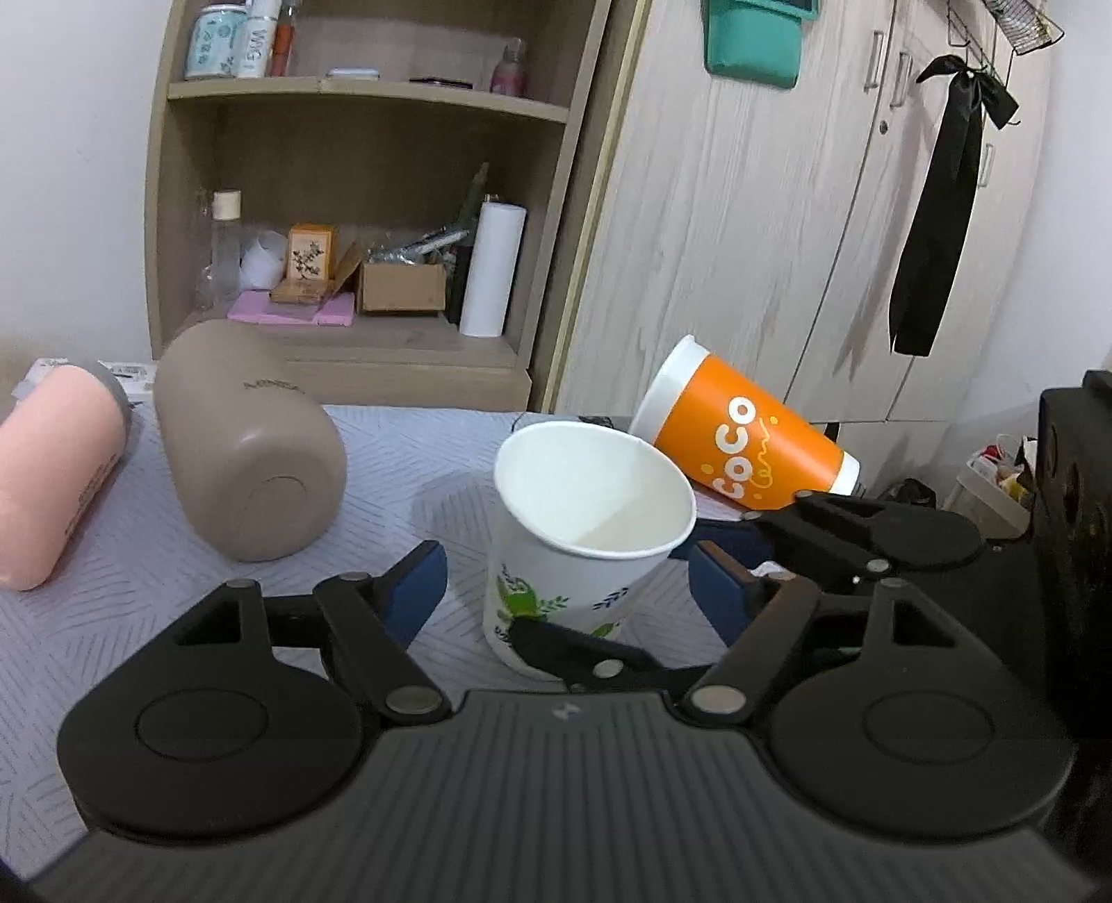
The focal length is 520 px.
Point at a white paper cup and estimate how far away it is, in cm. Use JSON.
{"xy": [576, 556], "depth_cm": 14.0}
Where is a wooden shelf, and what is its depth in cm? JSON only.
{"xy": [362, 193], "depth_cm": 73.3}
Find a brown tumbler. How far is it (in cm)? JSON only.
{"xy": [250, 444], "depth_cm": 16.3}
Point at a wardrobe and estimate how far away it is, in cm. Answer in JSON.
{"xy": [800, 209], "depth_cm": 60.6}
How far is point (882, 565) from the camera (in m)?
0.137
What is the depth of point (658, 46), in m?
0.442
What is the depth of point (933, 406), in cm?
103.2
